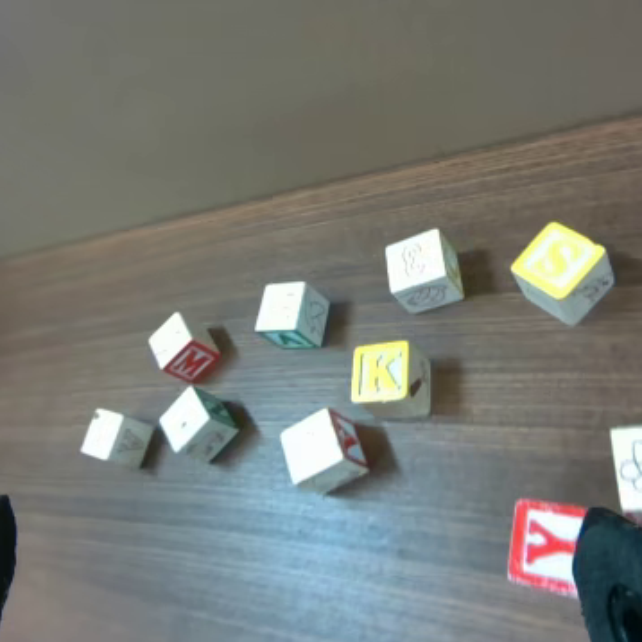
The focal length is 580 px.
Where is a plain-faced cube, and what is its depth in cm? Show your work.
Location: (327, 465)
Opposite edges: (289, 468), (357, 434)
Size in the image = √((357 - 289)² + (468 - 434)²) = 76 px
True size ≈ 3.9 cm
Depth = focal length × true size / size in the image = 580 × 3.9 / 76 = 29.8 cm
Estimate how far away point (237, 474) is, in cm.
34.4
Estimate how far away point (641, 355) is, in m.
0.25
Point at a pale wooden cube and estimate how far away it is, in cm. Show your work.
Location: (199, 427)
Opposite edges: (173, 449), (220, 402)
Size in the image = √((220 - 173)² + (449 - 402)²) = 66 px
True size ≈ 3.8 cm
Depth = focal length × true size / size in the image = 580 × 3.8 / 66 = 33.4 cm
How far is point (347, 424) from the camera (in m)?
0.30
